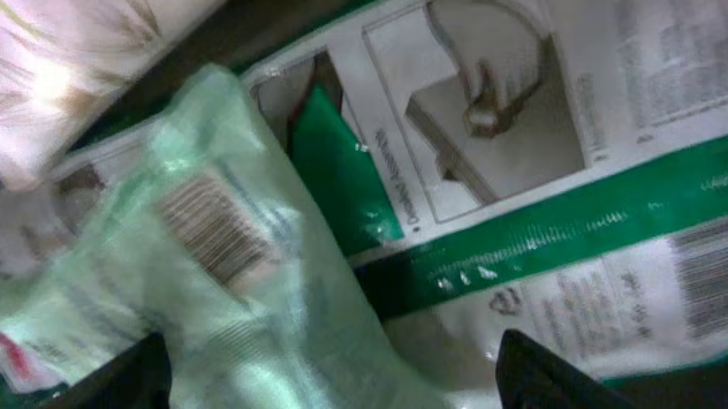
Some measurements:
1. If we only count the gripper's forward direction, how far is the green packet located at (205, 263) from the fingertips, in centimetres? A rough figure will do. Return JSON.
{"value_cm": 1}
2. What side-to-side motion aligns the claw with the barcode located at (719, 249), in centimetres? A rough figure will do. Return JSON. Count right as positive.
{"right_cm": 10}
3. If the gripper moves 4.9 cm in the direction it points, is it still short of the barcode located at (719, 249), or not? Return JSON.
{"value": false}
